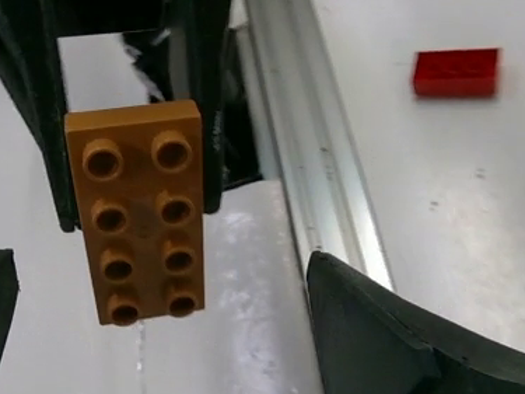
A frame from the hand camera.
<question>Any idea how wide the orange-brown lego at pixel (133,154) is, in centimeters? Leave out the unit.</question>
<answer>2.9</answer>
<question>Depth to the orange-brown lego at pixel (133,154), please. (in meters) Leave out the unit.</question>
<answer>0.127</answer>
